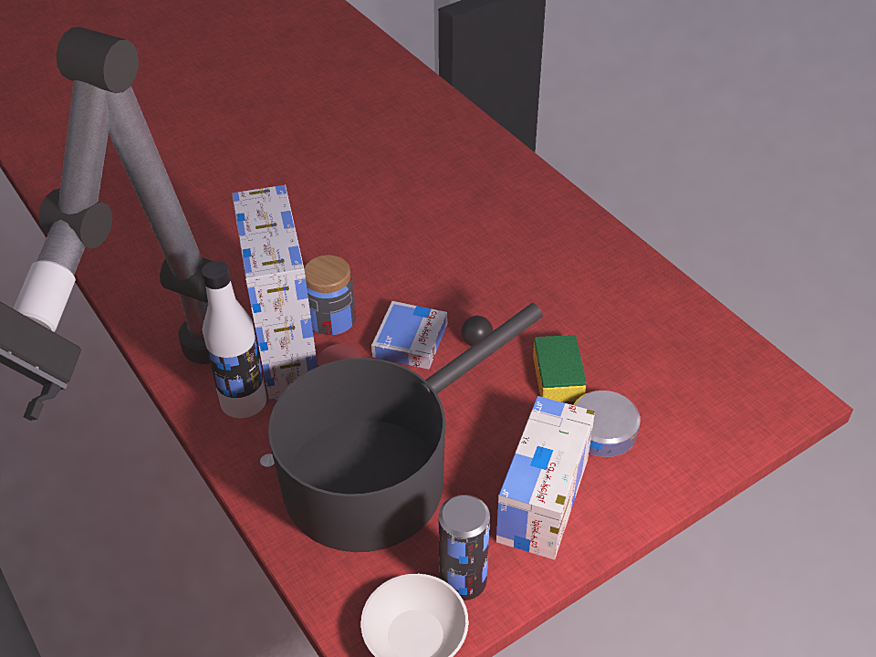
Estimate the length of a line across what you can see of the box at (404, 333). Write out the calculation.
Physical size: about 8.4 cm
Edge pixels: (380, 328), (440, 341)
Size in pixels = sqrt((440 - 380)^2 + (341 - 328)^2) = 61 px
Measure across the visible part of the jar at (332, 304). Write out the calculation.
Physical size: about 10.7 cm
Edge pixels: (326, 256), (336, 334)
Size in pixels = sqrt((336 - 326)^2 + (334 - 256)^2) = 79 px
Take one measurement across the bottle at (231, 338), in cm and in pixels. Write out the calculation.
Physical size: about 5.8 cm
Edge pixels: (206, 344), (254, 334)
Size in pixels = sqrt((254 - 206)^2 + (344 - 334)^2) = 49 px
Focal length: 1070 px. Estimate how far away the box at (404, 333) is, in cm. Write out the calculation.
Distance = focal length * physical size / size in pixels = 1070 * 8.4 / 61 = 147.3 cm
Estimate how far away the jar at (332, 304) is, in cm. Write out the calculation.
Distance = focal length * physical size / size in pixels = 1070 * 10.7 / 79 = 144.9 cm
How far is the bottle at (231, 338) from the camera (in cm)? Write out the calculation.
Distance = focal length * physical size / size in pixels = 1070 * 5.8 / 49 = 126.7 cm
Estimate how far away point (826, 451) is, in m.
2.33
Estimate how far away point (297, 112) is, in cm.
182.6
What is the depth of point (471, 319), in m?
1.42
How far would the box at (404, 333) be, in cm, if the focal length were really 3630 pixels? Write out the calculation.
Distance = focal length * physical size / size in pixels = 3630 * 8.4 / 61 = 499.9 cm
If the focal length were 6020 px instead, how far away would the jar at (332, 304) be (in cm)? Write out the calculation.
Distance = focal length * physical size / size in pixels = 6020 * 10.7 / 79 = 815.4 cm
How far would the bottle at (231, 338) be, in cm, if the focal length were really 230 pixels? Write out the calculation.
Distance = focal length * physical size / size in pixels = 230 * 5.8 / 49 = 27.2 cm
